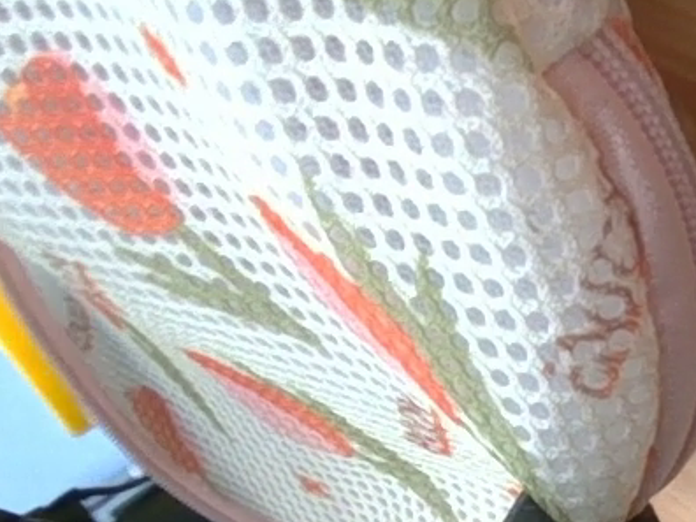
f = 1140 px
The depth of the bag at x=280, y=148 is 11.8 cm.
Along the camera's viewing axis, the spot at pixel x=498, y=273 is 10.8 cm out.
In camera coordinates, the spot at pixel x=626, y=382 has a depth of 11.0 cm.
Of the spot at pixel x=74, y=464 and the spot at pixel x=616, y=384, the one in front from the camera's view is the spot at pixel x=616, y=384.
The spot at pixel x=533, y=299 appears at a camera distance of 10.8 cm.
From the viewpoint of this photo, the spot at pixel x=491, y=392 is 11.6 cm away.
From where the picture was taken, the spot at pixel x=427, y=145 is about 10.7 cm away.
